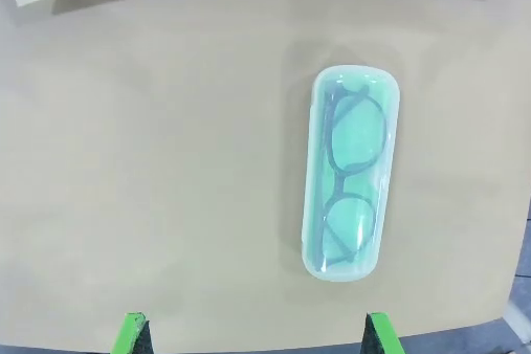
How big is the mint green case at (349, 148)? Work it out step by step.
Real span ≈ 15.8 cm
Edge pixels: (335, 280), (359, 66)
Span in the image = √((359 − 335)² + (280 − 66)²) = 215 px
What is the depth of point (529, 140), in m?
0.286
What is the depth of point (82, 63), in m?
0.245
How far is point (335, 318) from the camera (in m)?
0.344
